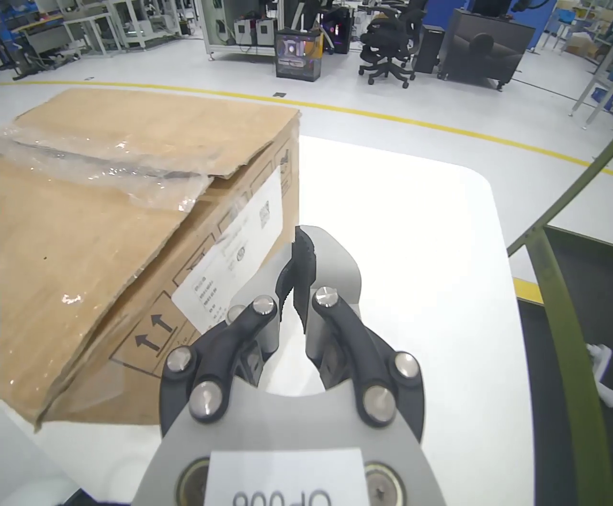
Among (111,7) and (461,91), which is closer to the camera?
(461,91)

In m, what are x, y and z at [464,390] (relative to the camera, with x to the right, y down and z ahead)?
(0.159, 0.136, 0.207)

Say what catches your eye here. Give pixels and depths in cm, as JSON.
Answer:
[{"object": "table", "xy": [420, 215], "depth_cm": 34.7}]

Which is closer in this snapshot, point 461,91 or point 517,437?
point 517,437

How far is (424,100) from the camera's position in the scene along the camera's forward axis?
2167 millimetres

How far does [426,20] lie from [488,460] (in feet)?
13.81

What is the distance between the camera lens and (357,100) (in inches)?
84.47

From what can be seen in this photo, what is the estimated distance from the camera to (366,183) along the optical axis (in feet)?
1.29

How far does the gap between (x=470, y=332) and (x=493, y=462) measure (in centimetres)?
11.4

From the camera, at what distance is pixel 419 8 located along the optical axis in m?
1.96

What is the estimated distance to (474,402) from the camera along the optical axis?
20.1 cm

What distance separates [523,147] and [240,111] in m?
2.50

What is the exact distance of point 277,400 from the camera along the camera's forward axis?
0.192 feet

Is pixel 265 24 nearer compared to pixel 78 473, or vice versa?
pixel 78 473

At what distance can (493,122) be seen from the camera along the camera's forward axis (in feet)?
6.37

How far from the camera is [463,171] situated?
16.29 inches

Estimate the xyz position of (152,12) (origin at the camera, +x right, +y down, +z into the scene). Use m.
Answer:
(-2.460, -3.981, 3.541)

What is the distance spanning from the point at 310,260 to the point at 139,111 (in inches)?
8.03
